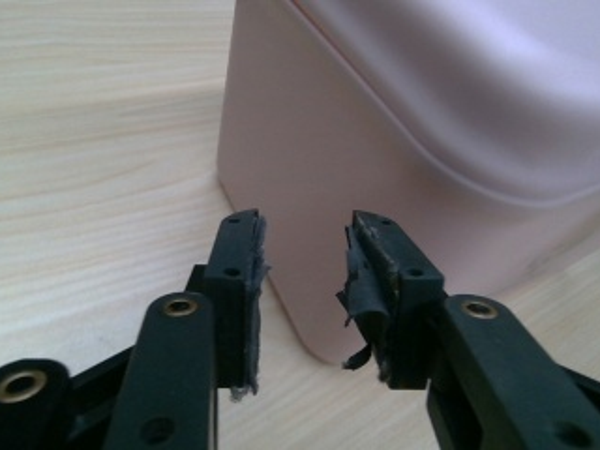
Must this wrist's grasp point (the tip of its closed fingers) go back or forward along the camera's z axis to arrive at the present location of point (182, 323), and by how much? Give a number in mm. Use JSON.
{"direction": "back", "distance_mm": 48}

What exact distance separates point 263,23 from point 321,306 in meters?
0.120

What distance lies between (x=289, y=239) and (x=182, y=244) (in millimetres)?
65

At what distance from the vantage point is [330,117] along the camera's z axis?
135 millimetres

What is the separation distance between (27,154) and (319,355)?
0.199m

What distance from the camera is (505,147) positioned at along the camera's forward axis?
0.104m

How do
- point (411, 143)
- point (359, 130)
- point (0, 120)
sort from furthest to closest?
1. point (0, 120)
2. point (359, 130)
3. point (411, 143)

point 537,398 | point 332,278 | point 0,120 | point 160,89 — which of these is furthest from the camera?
point 160,89

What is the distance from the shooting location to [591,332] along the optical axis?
254 mm

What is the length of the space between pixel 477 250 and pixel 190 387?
8.7 cm

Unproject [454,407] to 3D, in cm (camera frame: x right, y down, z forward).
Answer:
(2.6, 3.1, 7.0)

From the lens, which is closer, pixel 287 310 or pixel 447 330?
pixel 447 330

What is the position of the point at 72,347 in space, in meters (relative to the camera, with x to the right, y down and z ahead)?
(-0.099, 0.053, 0.169)

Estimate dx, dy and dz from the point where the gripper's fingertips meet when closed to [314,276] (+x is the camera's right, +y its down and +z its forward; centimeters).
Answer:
(0.4, 1.5, 6.3)

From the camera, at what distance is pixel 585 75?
9.9 cm

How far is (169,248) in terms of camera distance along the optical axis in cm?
21.2

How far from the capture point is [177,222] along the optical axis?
0.224 meters

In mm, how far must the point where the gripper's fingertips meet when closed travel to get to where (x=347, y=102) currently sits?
45

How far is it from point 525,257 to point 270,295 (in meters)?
0.118

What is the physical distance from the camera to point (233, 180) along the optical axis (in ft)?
0.742

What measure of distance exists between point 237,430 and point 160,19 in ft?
1.122

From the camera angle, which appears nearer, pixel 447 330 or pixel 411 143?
pixel 447 330

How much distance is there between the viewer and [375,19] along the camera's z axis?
0.323 feet

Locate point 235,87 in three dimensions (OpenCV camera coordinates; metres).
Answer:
(-0.032, -0.068, 0.198)

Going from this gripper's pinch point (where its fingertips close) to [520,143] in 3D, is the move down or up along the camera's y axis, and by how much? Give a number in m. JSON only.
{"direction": "up", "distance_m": 0.027}

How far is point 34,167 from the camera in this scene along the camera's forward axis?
221 millimetres
